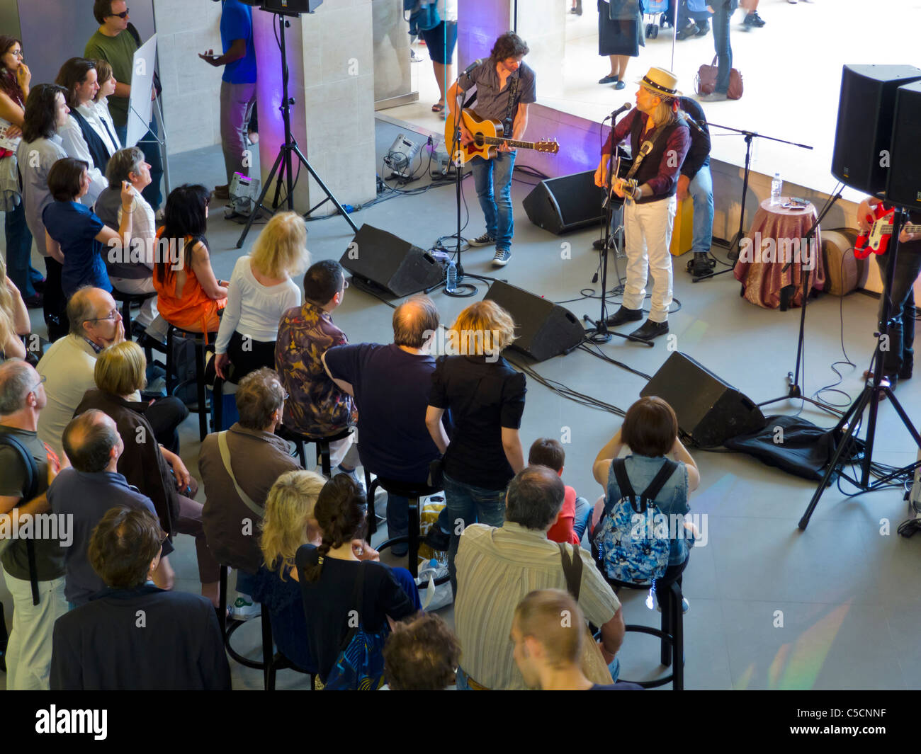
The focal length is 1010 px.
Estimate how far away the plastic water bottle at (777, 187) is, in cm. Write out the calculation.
Edges: (778, 173), (775, 204)
Physical size ≈ 22.6 cm
Size in pixels = √((778 − 775)² + (204 − 173)²) = 31 px
Depth = focal length × physical size / size in pixels = 1010 × 22.6 / 31 = 736.3 cm
